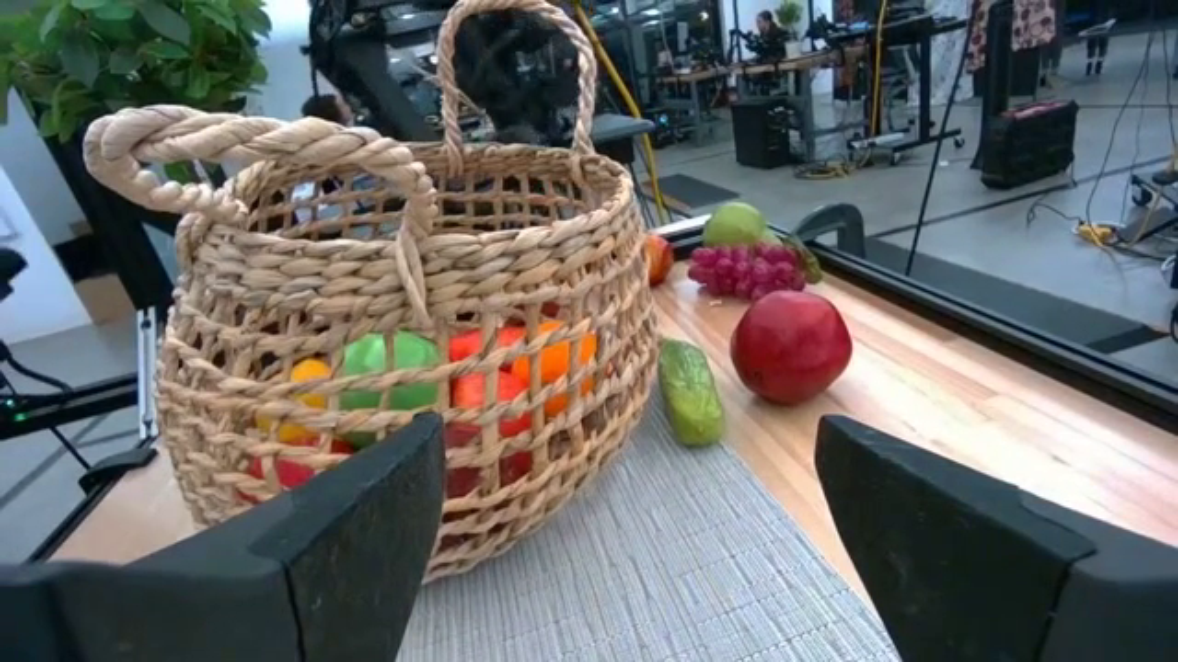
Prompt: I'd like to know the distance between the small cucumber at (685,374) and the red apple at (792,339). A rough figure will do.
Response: 76 mm

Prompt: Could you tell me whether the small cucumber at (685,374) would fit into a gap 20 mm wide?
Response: No.

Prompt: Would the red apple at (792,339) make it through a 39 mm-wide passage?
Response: No.

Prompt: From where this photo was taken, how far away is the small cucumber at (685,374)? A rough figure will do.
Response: 419 mm.

